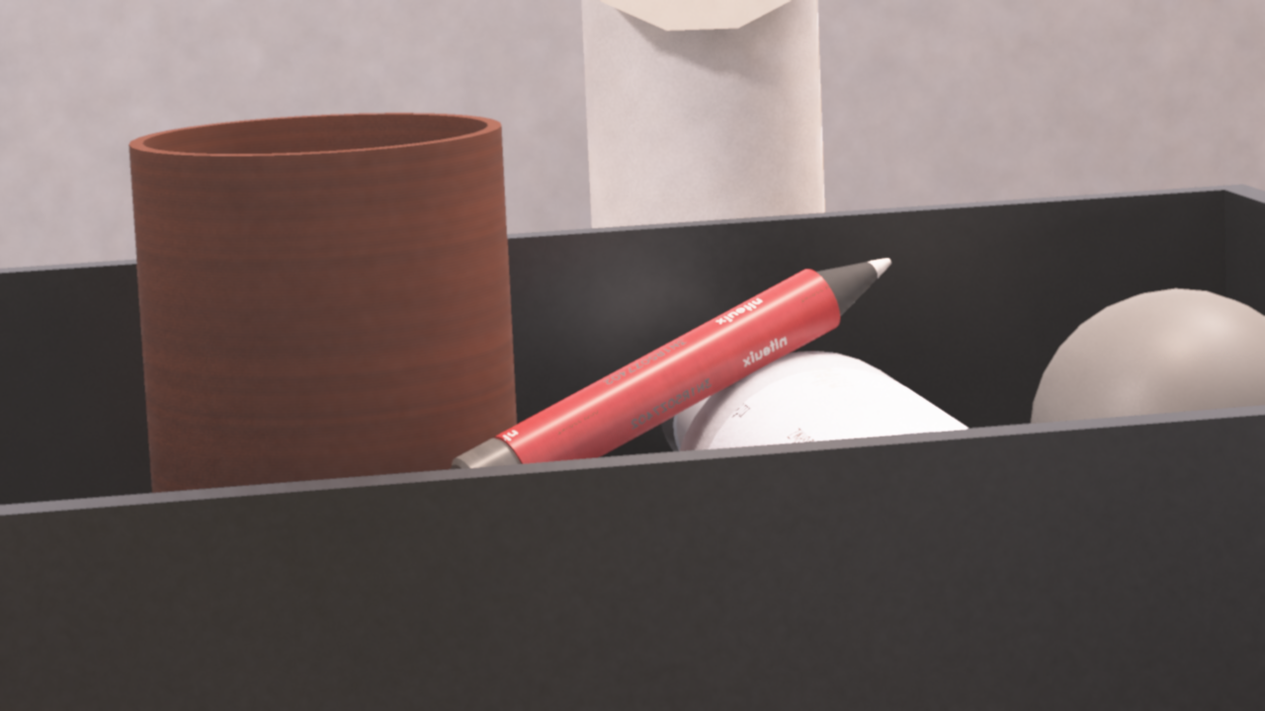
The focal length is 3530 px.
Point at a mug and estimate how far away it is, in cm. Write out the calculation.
Pixel: (321, 296)
Endpoints: (140, 310), (509, 285)
Span in pixels = sqrt((509 - 140)^2 + (310 - 285)^2) = 370 px
Actual span ≈ 8.1 cm
Depth = focal length * actual span / span in pixels = 3530 * 8.1 / 370 = 77.3 cm
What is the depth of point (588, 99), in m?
0.994
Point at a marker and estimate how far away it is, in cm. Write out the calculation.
Pixel: (681, 371)
Endpoints: (661, 348), (692, 405)
Span in pixels = sqrt((692 - 661)^2 + (405 - 348)^2) = 65 px
Actual span ≈ 1.4 cm
Depth = focal length * actual span / span in pixels = 3530 * 1.4 / 65 = 76.0 cm
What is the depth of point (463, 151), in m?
0.757
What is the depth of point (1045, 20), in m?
4.095
